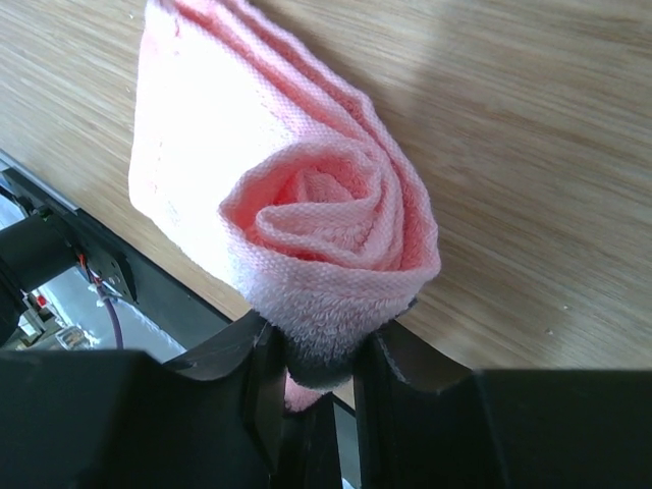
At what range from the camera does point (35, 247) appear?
0.37 metres

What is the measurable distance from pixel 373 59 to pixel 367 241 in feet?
0.18

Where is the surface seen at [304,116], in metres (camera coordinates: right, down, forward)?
(-0.007, -0.039, 0.123)

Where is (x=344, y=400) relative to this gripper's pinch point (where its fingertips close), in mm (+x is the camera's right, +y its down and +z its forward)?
(14, 84, 109)

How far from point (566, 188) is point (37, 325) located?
1.45m

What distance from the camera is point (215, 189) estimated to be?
6.53 inches

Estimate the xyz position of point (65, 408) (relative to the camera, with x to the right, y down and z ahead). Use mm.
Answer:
(-21, 13, 32)

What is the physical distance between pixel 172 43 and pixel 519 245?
143 millimetres

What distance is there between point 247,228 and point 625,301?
0.11m

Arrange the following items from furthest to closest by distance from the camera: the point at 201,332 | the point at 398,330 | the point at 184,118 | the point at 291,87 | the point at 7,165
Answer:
the point at 7,165 → the point at 201,332 → the point at 184,118 → the point at 291,87 → the point at 398,330

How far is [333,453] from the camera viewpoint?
0.16 m

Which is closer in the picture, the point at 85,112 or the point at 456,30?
the point at 456,30

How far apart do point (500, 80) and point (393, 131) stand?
0.116ft

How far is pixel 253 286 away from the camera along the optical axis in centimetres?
10.6

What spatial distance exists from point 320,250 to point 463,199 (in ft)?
0.17

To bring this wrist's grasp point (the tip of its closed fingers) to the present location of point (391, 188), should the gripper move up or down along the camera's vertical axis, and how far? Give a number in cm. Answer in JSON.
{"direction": "up", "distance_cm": 3.4}

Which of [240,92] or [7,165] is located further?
[7,165]

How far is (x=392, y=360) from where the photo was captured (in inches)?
3.08

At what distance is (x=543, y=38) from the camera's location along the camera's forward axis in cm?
9.0

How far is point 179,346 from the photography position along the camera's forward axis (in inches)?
15.94

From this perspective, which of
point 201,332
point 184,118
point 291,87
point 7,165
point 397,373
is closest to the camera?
point 397,373

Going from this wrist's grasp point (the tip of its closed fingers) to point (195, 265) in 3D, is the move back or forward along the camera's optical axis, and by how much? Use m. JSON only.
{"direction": "forward", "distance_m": 0.131}

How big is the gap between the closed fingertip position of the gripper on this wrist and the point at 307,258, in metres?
0.04

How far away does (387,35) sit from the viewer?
4.34 inches

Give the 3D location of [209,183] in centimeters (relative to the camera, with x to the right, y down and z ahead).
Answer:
(-5.0, -2.5, 16.7)

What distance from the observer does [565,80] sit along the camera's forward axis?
0.09 meters

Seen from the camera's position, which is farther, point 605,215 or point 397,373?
point 605,215
